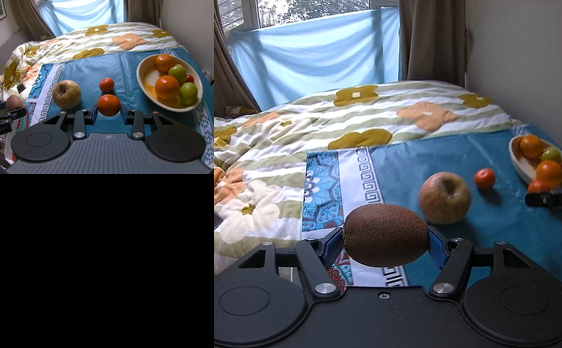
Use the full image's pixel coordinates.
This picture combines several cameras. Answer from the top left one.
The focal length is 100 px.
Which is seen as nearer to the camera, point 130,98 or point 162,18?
point 130,98

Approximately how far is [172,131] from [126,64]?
11.33 inches

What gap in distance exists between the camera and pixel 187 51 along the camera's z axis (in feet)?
2.498

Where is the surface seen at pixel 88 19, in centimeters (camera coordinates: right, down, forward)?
(-29.9, -97.8, 130.8)

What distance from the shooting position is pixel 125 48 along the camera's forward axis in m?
0.740

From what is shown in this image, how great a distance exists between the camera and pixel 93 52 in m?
0.744

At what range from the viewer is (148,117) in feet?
0.294

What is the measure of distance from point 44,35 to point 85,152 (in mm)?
1881

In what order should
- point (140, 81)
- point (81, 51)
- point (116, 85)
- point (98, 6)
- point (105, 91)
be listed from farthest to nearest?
point (98, 6) > point (81, 51) > point (116, 85) > point (105, 91) > point (140, 81)

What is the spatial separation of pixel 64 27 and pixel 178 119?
5.815 ft

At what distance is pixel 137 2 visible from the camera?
99.0 centimetres

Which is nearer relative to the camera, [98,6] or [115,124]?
[115,124]

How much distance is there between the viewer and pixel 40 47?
992mm

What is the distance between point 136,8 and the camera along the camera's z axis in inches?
41.54

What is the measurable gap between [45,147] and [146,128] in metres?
0.175

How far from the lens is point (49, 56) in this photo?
864 millimetres

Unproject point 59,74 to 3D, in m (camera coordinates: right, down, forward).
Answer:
(-0.182, -0.029, 0.342)
